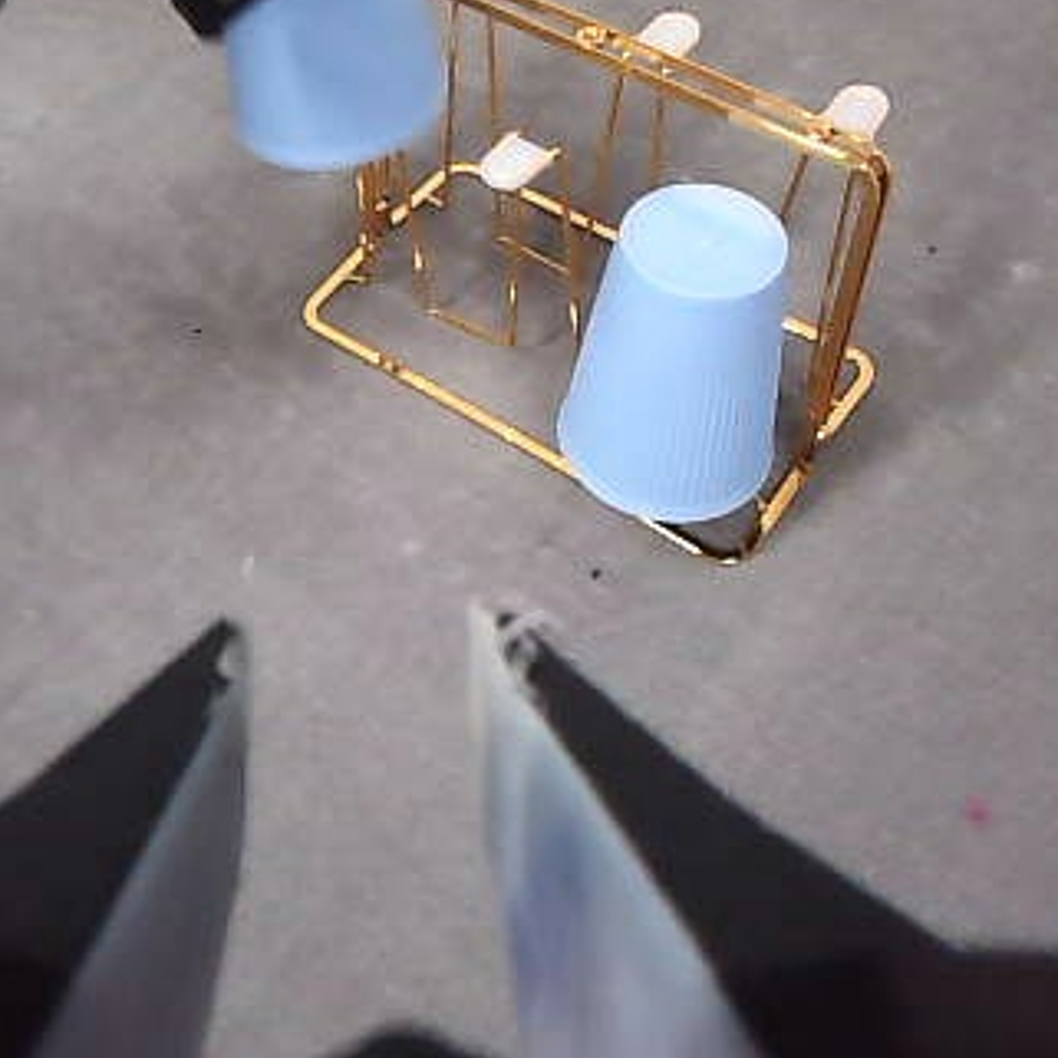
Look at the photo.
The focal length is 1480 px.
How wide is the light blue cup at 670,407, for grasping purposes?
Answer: 2.6 in
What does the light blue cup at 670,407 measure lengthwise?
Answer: 4.8 in
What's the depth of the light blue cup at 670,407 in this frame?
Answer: 19.9 in
